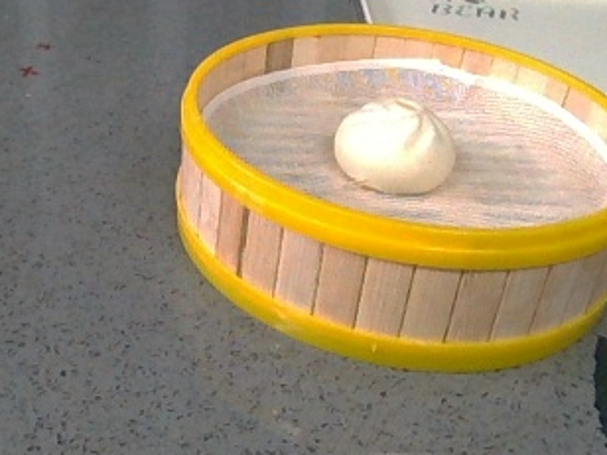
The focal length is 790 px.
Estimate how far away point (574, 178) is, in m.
0.393
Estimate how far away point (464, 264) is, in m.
0.286
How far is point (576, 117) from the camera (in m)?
0.412
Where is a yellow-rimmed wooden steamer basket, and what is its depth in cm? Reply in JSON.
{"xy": [410, 286], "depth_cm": 29.5}
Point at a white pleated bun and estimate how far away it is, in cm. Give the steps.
Location: (395, 142)
Opposite edges: (334, 147), (454, 147)
Size in pixels = 454 - 334 = 120 px
Actual size ≈ 5.6 cm
Depth = focal length × actual size / size in pixels = 790 × 5.6 / 120 = 36.9 cm
